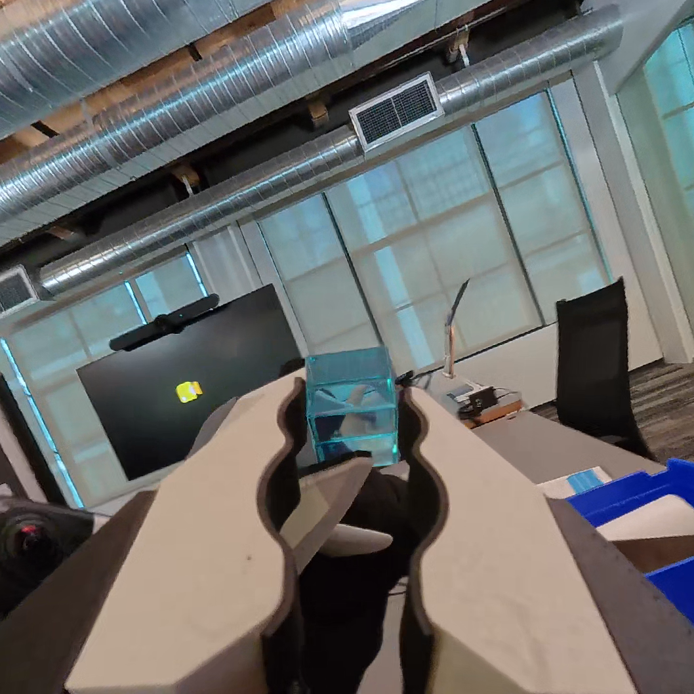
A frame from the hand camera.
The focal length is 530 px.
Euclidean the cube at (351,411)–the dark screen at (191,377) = 4063 millimetres
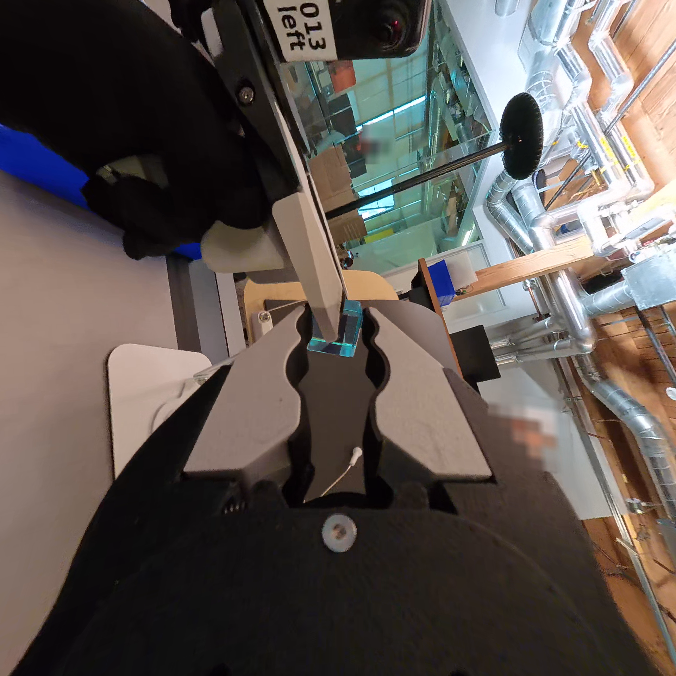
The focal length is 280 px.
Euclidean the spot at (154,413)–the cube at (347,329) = 318 millimetres
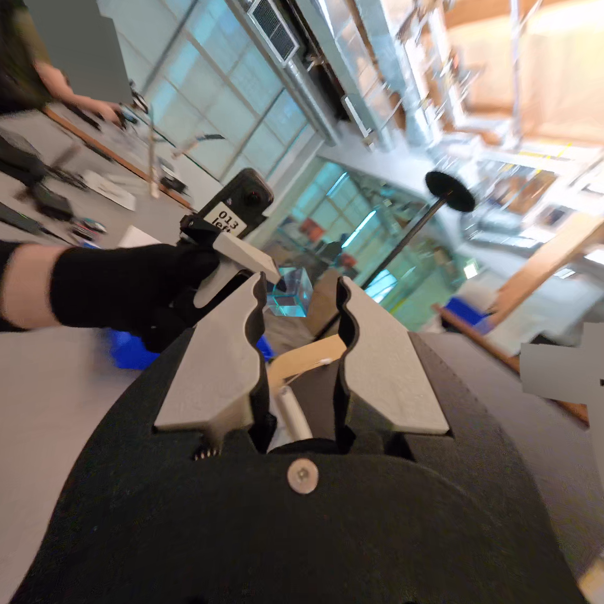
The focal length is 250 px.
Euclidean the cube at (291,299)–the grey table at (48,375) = 380 millimetres
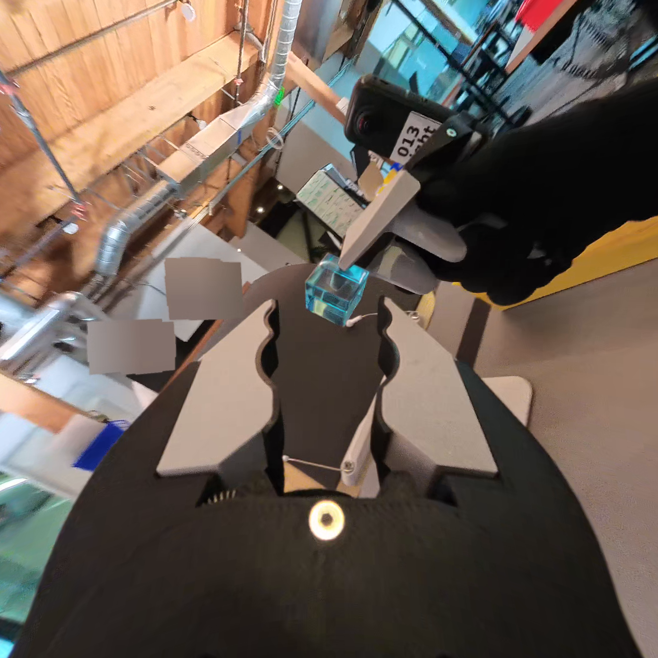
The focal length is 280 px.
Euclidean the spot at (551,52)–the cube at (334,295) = 1952 millimetres
